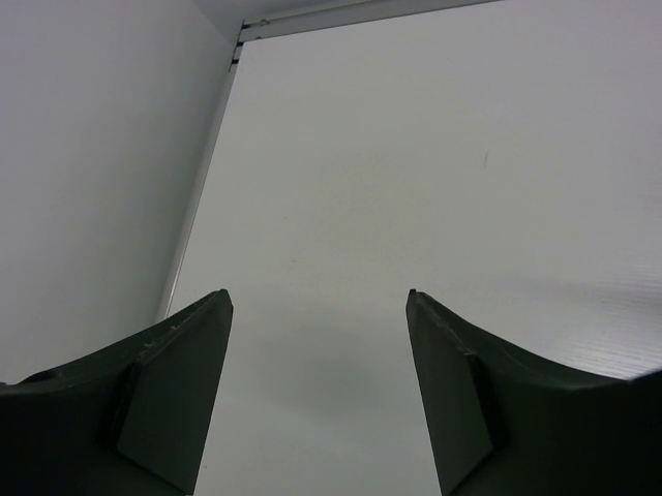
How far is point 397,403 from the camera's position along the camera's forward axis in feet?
1.141

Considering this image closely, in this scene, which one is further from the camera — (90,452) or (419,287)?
(419,287)

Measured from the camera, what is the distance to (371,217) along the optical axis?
1.334 feet

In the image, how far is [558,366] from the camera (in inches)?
3.05

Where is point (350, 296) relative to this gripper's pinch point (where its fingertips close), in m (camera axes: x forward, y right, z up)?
(0.244, 0.021, -0.028)

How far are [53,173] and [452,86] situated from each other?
45.0cm

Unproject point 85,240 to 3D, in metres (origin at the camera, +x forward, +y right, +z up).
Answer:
(0.497, -0.309, 0.010)

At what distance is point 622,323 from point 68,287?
56.7 cm

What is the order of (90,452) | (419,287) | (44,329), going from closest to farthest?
(90,452)
(419,287)
(44,329)

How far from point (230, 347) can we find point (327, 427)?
13.7 centimetres

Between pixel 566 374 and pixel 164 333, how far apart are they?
8.8 centimetres

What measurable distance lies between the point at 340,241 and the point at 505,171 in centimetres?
16.8

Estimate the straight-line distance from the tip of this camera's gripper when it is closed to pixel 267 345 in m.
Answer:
0.287

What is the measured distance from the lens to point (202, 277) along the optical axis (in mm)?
479

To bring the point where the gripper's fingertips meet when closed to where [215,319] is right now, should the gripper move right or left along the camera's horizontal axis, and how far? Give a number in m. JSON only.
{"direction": "left", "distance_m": 0.031}

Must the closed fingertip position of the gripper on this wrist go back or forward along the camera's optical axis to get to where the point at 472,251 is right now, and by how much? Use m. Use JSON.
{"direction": "forward", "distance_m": 0.207}

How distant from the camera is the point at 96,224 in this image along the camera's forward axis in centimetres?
50.6

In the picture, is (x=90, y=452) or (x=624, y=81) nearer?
(x=90, y=452)

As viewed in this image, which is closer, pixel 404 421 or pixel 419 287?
pixel 404 421

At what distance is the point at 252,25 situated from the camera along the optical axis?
573mm

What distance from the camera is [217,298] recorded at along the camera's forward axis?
13.4 centimetres

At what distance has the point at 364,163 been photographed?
0.428 m

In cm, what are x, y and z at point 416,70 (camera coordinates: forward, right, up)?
(43.3, 8.7, 19.1)

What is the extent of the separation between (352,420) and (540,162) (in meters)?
0.281

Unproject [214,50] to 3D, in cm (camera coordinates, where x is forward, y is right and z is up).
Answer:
(63.9, -19.1, 31.6)

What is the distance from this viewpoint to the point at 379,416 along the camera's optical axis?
0.352m

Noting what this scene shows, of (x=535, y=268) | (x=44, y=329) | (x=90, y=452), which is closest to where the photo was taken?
(x=90, y=452)
